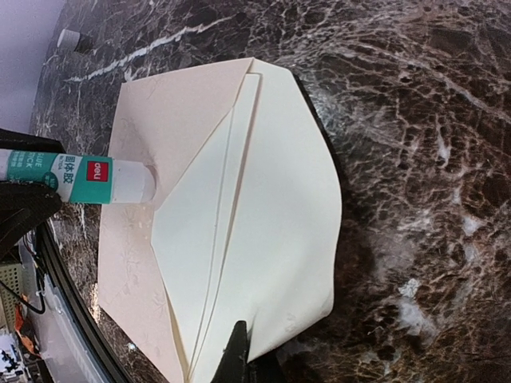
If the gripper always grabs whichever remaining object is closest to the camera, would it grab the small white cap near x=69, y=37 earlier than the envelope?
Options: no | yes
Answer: no
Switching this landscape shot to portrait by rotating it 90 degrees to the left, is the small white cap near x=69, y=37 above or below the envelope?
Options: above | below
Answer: below
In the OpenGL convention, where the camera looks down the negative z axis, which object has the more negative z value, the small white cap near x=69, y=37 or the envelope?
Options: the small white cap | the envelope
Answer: the small white cap
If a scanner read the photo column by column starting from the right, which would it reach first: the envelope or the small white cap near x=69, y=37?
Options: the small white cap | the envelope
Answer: the envelope
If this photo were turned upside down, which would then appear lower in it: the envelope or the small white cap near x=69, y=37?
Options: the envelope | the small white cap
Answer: the small white cap
